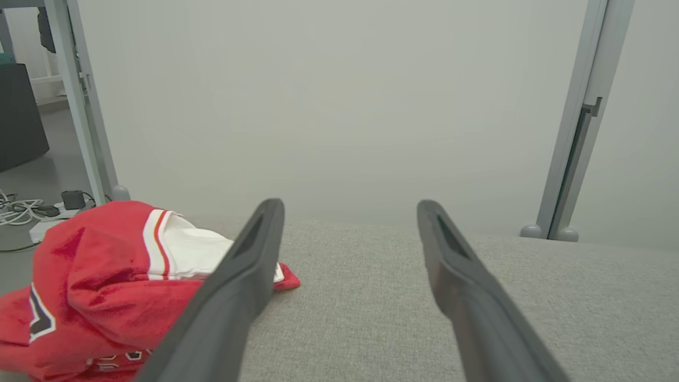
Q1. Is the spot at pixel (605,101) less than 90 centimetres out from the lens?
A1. yes

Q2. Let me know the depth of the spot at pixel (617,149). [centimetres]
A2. roughly 60.1 centimetres

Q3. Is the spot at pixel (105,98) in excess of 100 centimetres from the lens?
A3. no

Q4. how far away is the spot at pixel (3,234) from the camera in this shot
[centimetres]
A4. roughly 114.6 centimetres

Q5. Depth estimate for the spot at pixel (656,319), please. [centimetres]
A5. roughly 27.8 centimetres

